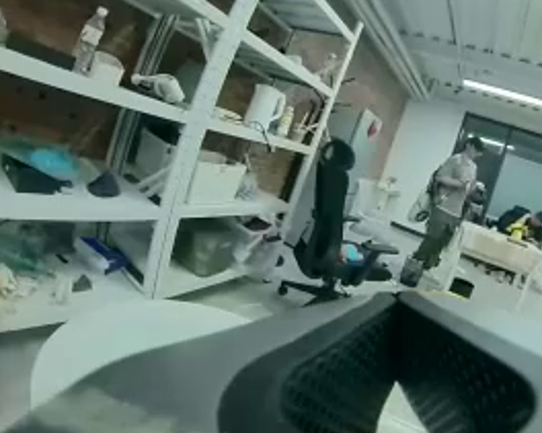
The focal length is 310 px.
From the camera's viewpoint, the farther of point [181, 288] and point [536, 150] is point [536, 150].
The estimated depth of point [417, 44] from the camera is 10.3 feet.
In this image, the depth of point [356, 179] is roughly 9.7 feet.
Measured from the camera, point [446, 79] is 13.0 feet away.
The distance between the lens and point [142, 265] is 5.6 feet.
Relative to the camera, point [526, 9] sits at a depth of 5.3 feet.
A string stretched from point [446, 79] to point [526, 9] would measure 8.1 feet.
